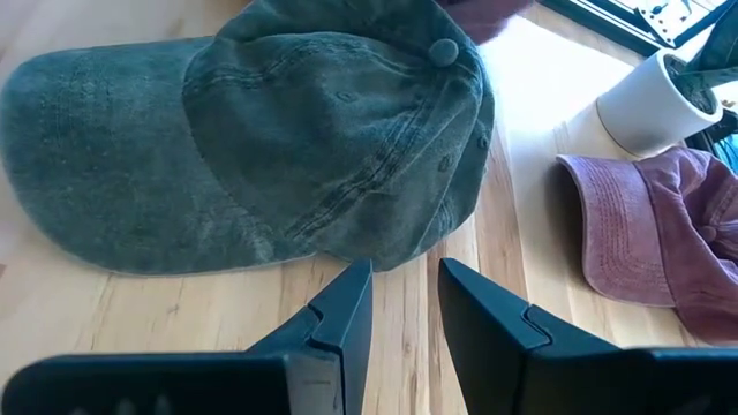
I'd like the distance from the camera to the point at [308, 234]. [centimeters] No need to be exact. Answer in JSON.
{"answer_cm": 20}

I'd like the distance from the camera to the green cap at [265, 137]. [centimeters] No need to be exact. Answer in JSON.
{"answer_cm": 17}

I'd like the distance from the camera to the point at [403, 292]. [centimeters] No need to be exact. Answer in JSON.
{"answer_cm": 24}

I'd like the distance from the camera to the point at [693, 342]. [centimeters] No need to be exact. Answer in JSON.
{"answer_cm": 33}

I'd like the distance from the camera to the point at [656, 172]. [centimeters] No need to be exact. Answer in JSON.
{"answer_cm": 33}

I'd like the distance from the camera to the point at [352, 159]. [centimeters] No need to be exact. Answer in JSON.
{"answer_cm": 17}

